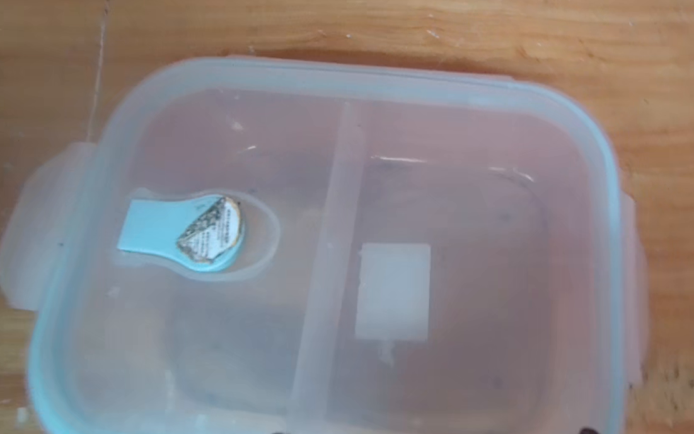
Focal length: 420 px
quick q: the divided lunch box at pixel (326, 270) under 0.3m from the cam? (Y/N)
Y

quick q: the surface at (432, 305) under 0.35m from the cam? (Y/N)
Y

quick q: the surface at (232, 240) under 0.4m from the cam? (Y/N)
Y

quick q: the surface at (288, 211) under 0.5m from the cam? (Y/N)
Y

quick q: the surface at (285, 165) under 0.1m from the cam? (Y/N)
N

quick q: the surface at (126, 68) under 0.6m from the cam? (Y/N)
Y

